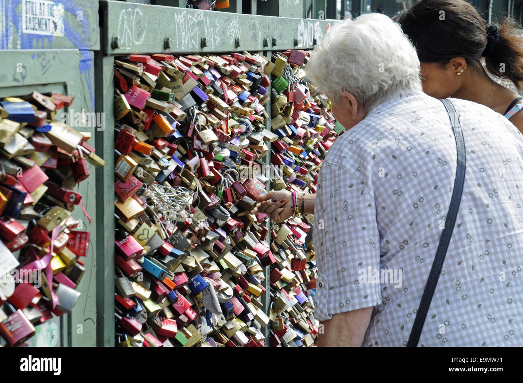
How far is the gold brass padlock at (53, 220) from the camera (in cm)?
154.5
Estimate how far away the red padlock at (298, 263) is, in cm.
383.0
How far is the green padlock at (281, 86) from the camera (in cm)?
348.0
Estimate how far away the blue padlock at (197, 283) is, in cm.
246.7
